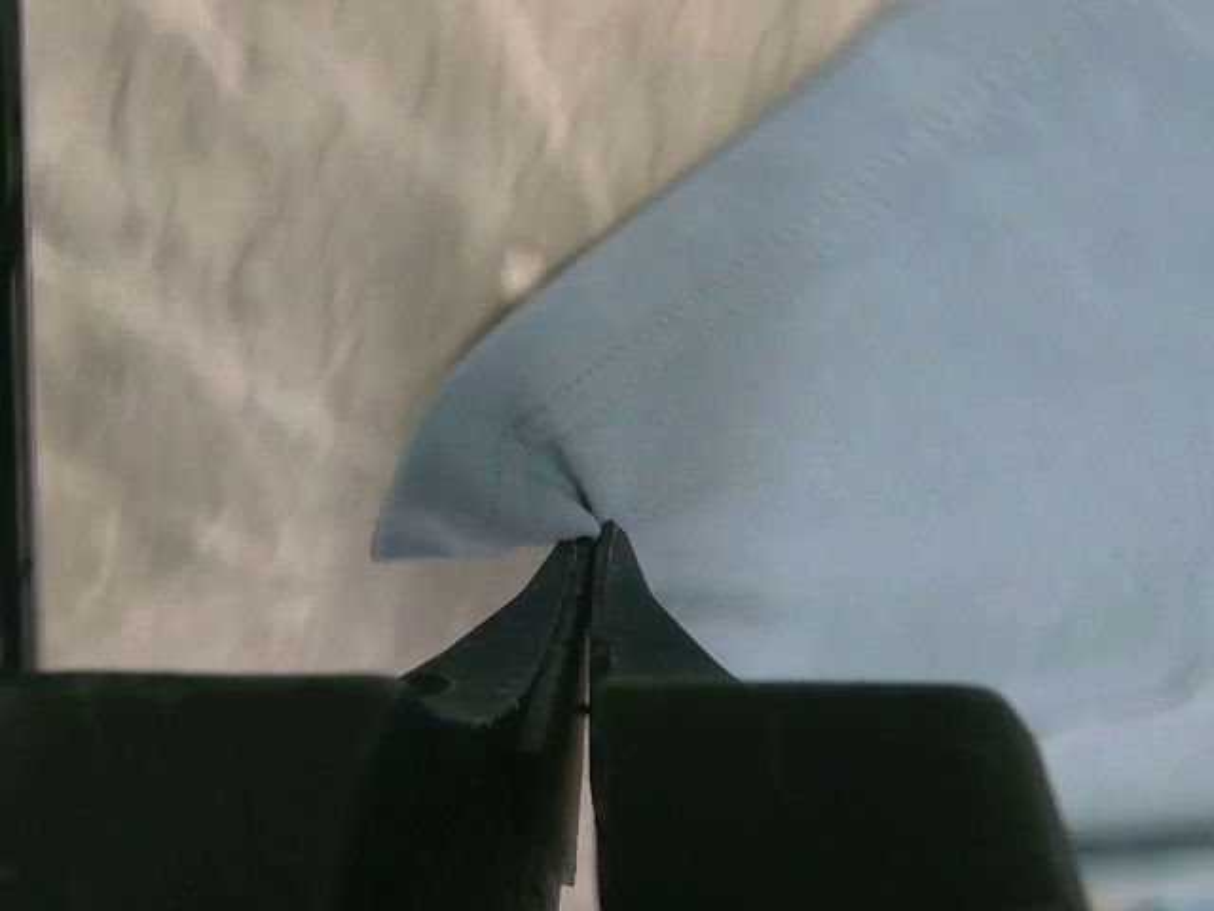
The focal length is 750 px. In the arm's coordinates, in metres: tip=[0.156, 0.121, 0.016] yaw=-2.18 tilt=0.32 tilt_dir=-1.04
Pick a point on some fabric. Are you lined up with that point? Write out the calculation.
Fabric: pixel (879, 384)
Where the gripper would land: (591, 522)
Error right in the image ≈ 0.057 m
Error up in the image ≈ 0.028 m
Image right, in the arm's axes = (cos(yaw), sin(yaw)) = (cos(-2.18), sin(-2.18)) = (-0.572, -0.820)
Image up, in the arm's axes = (-sin(yaw), cos(yaw)) = (0.820, -0.572)
Move = error right · image right + error up · image up = 0.057 · (-0.572, -0.820) + 0.028 · (0.820, -0.572) = (-0.010, -0.063) m
New position = tip + move = (0.156, 0.121) + (-0.010, -0.063) = (0.146, 0.058) m
Distance to move = √((-0.010)² + (-0.063)²) = 0.064 m
Lined up (within 0.02 m)? 0.064 ≥ 0.02, so no
